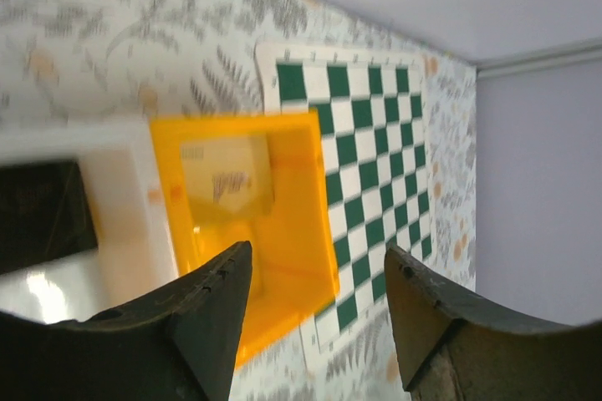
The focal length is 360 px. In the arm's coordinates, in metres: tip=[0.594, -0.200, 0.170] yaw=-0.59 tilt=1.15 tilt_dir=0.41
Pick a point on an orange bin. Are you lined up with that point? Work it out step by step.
Orange bin: pixel (296, 276)
Spot straight below the gripper: (151, 232)
Error right in the picture ~ 0.096 m
Error up in the picture ~ -0.038 m
Picture right, in the arm's axes = (cos(yaw), sin(yaw)) = (cos(-0.59), sin(-0.59)) = (0.831, -0.556)
Picture up, in the arm's axes = (-sin(yaw), cos(yaw)) = (0.556, 0.831)
Move = error right * picture right + error up * picture up = 0.096 * (0.831, -0.556) + (-0.038) * (0.556, 0.831) = (0.059, -0.085) m
New position = tip + move = (0.594, -0.200) + (0.059, -0.085) = (0.653, -0.285) m
Length of the move = sqrt(0.059**2 + (-0.085)**2) = 0.103 m
Lined up (within 0.02 m)? 0.103 >= 0.02, so no
